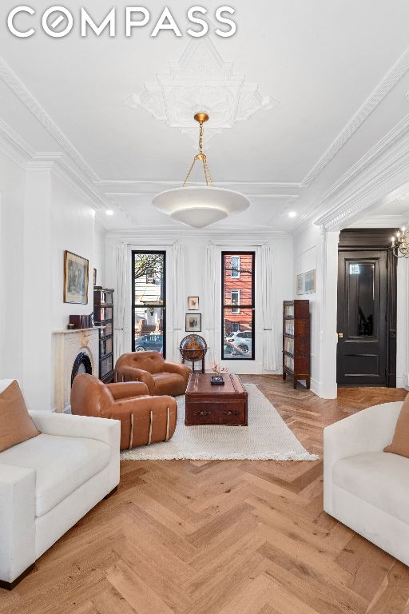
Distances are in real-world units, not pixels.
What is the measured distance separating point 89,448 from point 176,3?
2.87 meters

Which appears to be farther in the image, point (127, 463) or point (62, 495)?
point (127, 463)

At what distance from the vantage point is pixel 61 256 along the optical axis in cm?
457

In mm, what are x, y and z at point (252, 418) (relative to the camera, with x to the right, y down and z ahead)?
(633, 1461, 4828)

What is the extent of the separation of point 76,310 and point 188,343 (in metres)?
2.99

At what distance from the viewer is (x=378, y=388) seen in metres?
6.71

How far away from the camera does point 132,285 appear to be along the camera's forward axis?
27.4ft

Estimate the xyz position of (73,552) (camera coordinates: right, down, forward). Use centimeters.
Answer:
(-78, 146, 219)

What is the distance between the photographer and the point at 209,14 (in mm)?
2197

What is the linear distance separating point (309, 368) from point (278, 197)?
3126 mm

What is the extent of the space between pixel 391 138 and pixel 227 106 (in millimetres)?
1666

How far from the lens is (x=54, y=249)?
4340 millimetres

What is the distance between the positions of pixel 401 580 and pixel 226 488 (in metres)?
1.32

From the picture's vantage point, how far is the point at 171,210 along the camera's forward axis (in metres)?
3.47

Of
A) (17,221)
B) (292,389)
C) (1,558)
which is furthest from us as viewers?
(292,389)

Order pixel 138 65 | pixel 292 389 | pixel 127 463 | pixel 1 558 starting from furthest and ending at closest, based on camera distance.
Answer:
1. pixel 292 389
2. pixel 127 463
3. pixel 138 65
4. pixel 1 558

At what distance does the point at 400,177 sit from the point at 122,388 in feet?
12.3

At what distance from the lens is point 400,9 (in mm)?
2082

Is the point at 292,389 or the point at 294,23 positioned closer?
the point at 294,23

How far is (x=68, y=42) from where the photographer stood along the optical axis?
2.40 meters

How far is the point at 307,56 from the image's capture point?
2531mm

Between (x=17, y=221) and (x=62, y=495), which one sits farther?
(x=17, y=221)

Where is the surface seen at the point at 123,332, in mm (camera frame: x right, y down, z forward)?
(-1790, 573, 8133)
